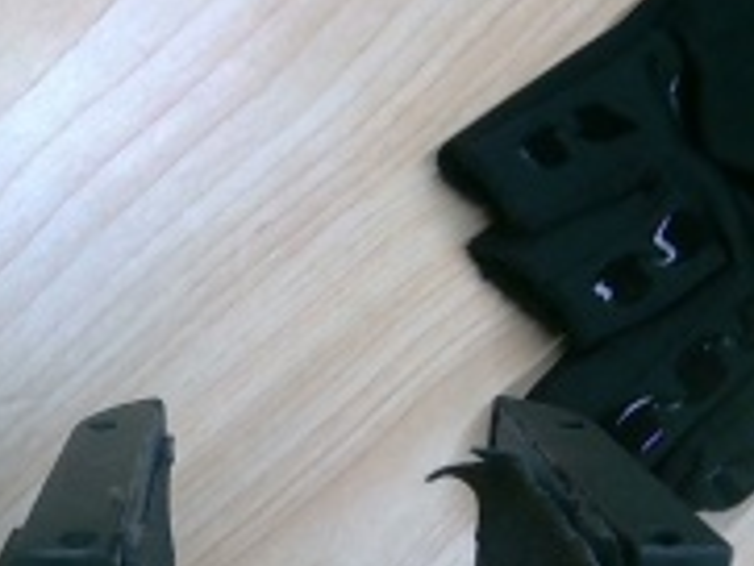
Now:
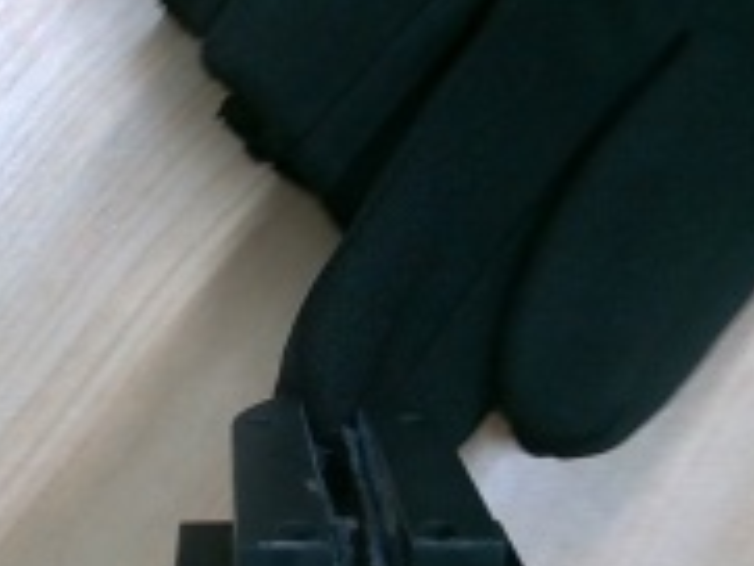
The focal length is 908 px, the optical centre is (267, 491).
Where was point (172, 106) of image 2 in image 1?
[454, 240]
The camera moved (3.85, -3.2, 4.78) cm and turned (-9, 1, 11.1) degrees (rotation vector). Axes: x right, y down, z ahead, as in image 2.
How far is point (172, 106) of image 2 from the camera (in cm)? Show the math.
Match in image 1: (454, 240)
Lens distortion: small
Without the rotation = (454, 240) rotated by (9, -1, -11.1) degrees = (380, 47)
Disparity in x = 380 - 172 = 208 px
Pixels from centre = 380 - 267 = 113 px
Depth = (focal length × move right - pixels from centre × move ahead) / disparity = (908 × 3.85 - 113 × 4.78) / 208 = (3495.8 - 540.14) / 208 = 2955.66 / 208 = 14.2 cm
